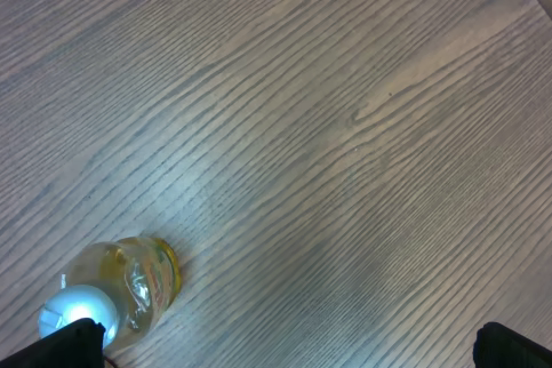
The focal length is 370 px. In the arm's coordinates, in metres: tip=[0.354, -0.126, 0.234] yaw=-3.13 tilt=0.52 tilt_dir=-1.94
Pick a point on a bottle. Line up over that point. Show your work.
Bottle: pixel (120, 279)
Going straight down, the gripper lands at: (243, 257)
Offset right in the picture: about -0.070 m
Offset up in the picture: about 0.001 m
Picture right, in the arm's axes = (cos(yaw), sin(yaw)) = (cos(-3.13), sin(-3.13)) = (-1.000, -0.012)
Picture up, in the arm's axes = (-sin(yaw), cos(yaw)) = (0.012, -1.000)
Move = offset right * picture right + offset up * picture up = -0.070 * (-1.000, -0.012) + 0.001 * (0.012, -1.000) = (0.070, 0.000) m
Target = tip + move = (0.354, -0.126) + (0.070, 0.000) = (0.424, -0.126) m
Distance to move = sqrt(0.070^2 + 0.000^2) = 0.070 m
Lined up to begin with (within 0.02 m)? 0.070 >= 0.02, so no
